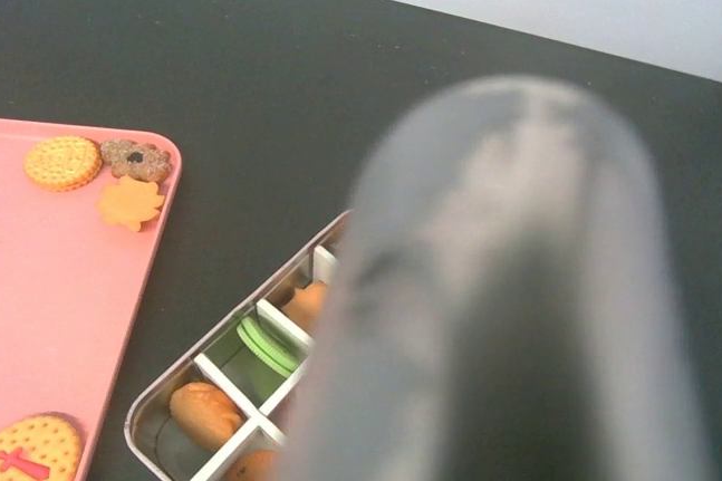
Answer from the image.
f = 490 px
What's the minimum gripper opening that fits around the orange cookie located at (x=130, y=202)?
4.0cm
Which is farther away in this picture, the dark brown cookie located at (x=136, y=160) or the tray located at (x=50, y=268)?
the dark brown cookie
